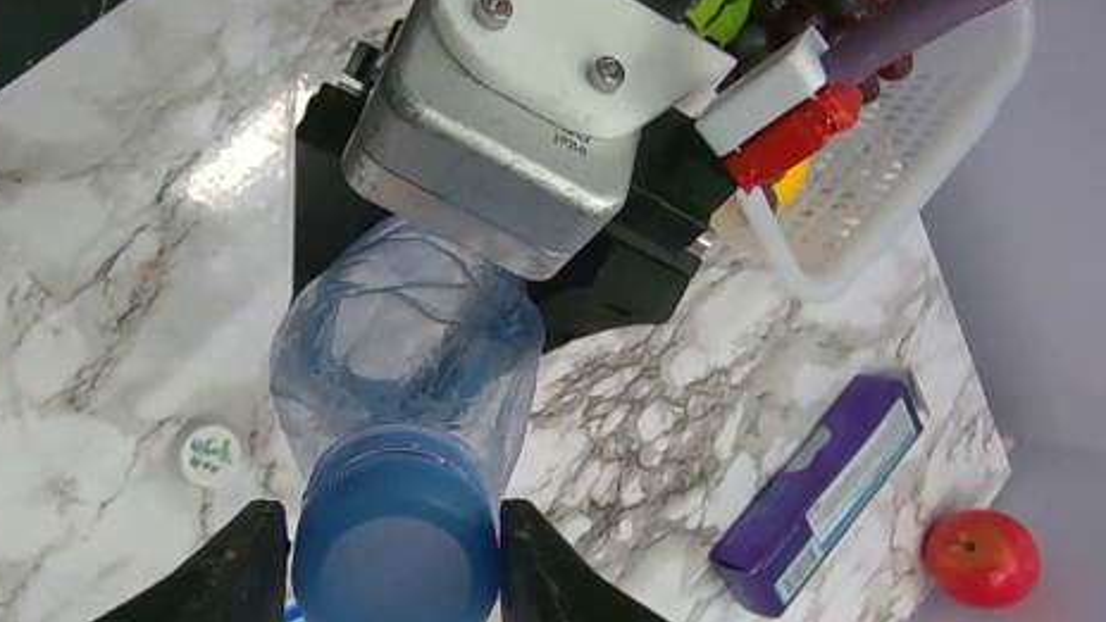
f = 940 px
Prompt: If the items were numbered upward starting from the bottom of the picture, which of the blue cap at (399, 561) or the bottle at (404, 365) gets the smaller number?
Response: the blue cap

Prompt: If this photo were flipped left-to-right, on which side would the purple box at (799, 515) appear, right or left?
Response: left

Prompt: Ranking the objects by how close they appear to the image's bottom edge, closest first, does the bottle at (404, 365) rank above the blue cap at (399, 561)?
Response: no

